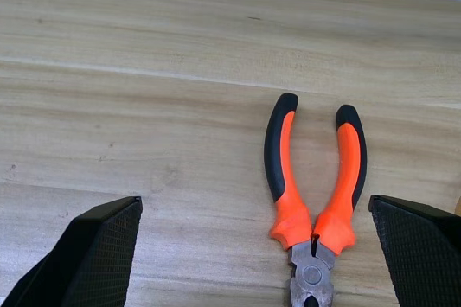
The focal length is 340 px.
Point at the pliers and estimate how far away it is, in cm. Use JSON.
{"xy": [313, 249], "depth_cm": 18.9}
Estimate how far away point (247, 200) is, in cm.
20.3
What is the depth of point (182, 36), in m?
0.241
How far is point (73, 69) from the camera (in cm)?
22.3
